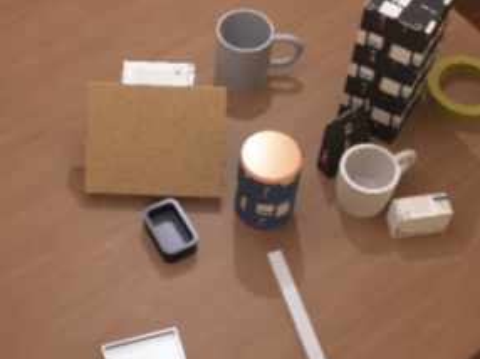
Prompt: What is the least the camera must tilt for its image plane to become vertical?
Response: 55°

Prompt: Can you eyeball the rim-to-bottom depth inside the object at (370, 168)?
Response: 5.8 cm

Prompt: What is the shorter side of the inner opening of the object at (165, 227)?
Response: 3.7 cm

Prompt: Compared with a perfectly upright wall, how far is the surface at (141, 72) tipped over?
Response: 90°

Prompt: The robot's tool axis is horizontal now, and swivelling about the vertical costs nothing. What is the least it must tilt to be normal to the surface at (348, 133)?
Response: 17°

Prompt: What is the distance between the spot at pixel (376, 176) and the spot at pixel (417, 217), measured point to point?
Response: 8.9 cm

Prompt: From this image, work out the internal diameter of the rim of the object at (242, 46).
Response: 6.8 cm

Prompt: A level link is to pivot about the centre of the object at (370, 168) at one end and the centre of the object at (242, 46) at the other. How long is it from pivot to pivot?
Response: 24.9 cm

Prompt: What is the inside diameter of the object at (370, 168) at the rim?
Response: 6.3 cm

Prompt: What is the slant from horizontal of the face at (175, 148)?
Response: 44°

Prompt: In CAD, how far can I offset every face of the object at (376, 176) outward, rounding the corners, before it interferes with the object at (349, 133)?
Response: 1.2 cm

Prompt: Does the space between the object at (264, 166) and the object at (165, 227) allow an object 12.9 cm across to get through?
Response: No

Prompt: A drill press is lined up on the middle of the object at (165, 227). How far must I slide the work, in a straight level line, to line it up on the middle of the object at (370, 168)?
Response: 24.7 cm

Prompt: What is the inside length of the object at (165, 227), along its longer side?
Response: 6.2 cm

